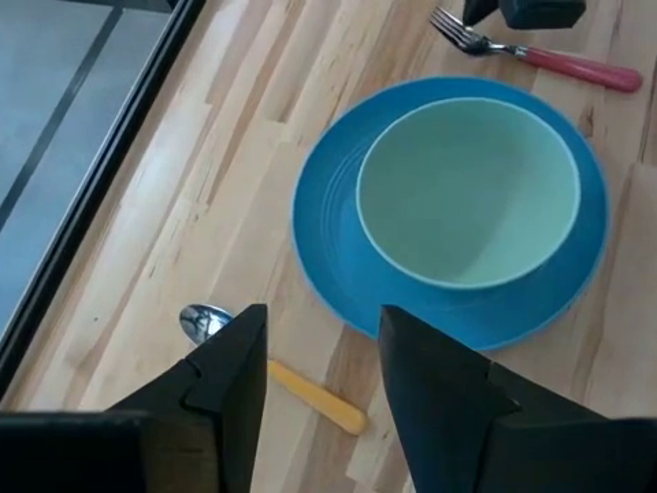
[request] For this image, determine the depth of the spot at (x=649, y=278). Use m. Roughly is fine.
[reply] I'd say 0.36 m.
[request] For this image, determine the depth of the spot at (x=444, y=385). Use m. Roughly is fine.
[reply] The camera is 0.07 m from the spot at (x=444, y=385).
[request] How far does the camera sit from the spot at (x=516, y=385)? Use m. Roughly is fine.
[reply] It's about 0.07 m away.
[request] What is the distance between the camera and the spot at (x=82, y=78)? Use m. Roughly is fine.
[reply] Its depth is about 1.93 m.
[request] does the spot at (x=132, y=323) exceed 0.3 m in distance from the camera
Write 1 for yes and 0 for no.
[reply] 1
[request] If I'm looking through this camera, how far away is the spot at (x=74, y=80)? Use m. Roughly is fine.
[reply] The camera is 1.94 m from the spot at (x=74, y=80).
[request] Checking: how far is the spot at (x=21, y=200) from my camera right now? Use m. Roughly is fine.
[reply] 1.79 m or so.
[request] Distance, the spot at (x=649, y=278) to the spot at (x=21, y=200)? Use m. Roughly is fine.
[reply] It comes to 2.13 m.
